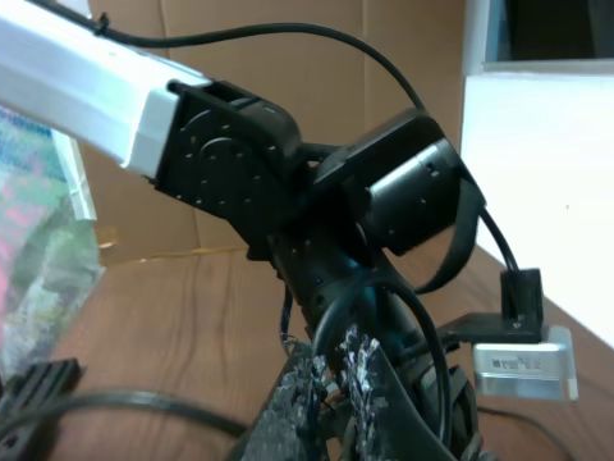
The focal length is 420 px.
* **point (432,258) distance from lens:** 854mm
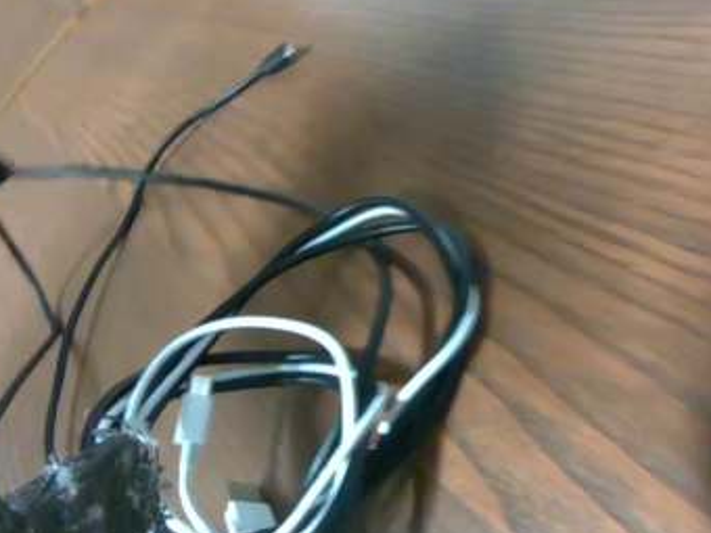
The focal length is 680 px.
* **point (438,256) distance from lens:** 237mm
